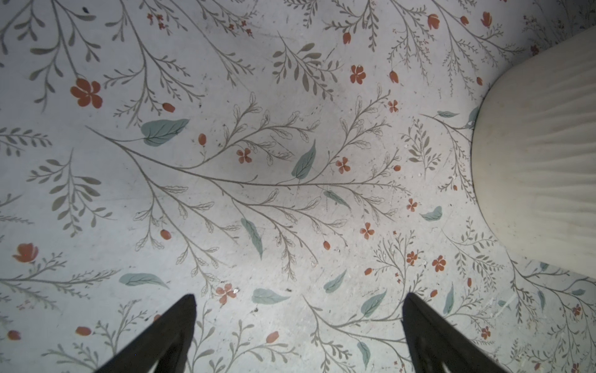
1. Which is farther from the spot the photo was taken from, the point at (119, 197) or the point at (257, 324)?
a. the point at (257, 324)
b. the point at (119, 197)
a
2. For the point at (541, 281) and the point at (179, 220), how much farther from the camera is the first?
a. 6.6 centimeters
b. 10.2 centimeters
b
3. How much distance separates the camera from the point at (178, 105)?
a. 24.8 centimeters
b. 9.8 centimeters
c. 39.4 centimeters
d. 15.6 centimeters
d
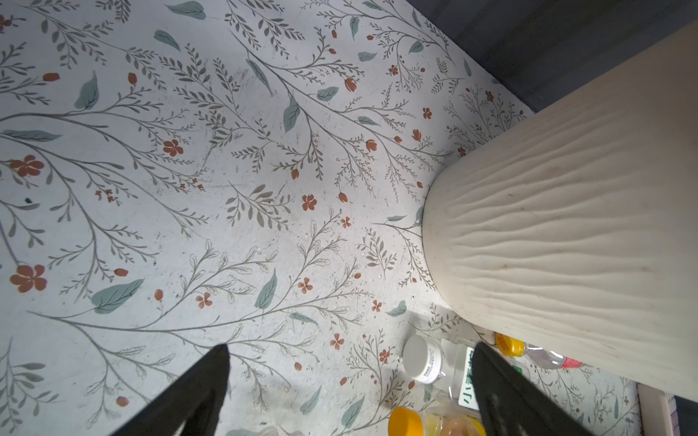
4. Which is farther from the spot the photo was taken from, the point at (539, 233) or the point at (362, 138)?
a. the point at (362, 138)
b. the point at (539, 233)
a
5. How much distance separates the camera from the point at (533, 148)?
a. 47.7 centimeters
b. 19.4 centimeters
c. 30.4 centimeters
b
